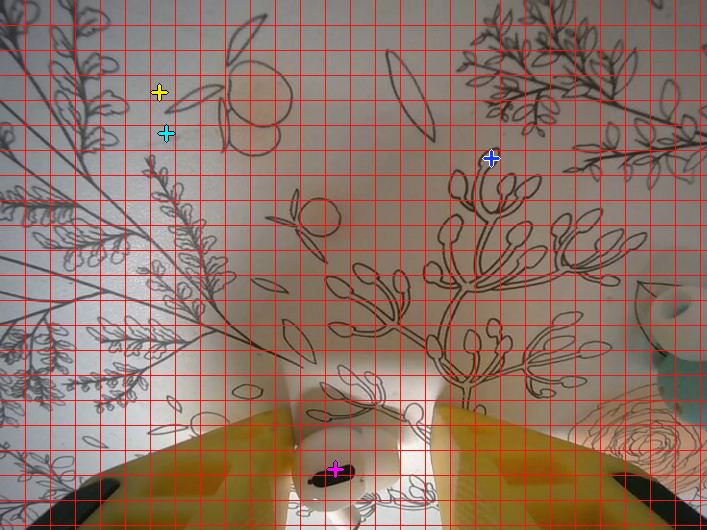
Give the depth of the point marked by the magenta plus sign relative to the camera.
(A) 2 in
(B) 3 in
(B) 3 in

